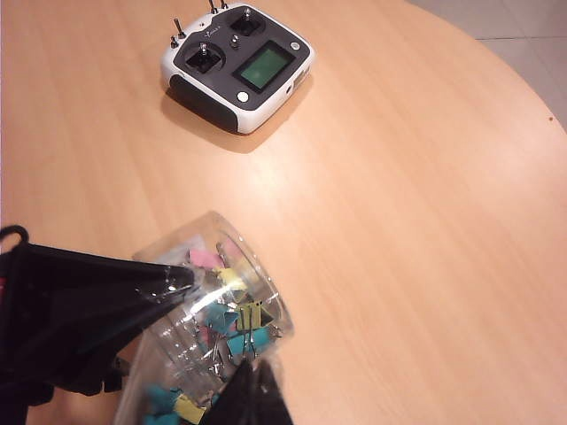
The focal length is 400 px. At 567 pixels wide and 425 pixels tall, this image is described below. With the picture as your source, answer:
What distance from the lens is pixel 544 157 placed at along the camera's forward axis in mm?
536

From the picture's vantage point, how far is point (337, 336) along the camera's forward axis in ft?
1.311

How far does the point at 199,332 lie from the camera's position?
0.222m

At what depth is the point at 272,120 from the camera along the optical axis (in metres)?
0.532

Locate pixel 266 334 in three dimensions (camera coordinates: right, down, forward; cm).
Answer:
(-1.3, 7.2, 23.6)

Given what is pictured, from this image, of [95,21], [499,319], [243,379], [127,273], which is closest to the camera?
[243,379]

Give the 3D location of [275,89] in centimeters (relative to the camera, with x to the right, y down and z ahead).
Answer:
(-1.6, -15.1, 50.3)

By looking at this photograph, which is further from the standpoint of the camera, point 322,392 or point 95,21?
point 95,21

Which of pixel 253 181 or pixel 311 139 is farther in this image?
pixel 311 139

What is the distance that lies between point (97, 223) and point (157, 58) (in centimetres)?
26.5

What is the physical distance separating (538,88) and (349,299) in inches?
70.53

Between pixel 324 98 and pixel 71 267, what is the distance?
427 mm

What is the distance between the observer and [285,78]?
0.514 metres

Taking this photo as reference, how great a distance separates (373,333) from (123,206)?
0.302 metres

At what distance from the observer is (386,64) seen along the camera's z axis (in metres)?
0.603

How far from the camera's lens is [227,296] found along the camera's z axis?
0.228 meters

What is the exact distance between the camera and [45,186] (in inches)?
18.00

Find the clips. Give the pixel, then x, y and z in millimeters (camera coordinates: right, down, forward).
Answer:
(235,315), at (-30, 59, 228)
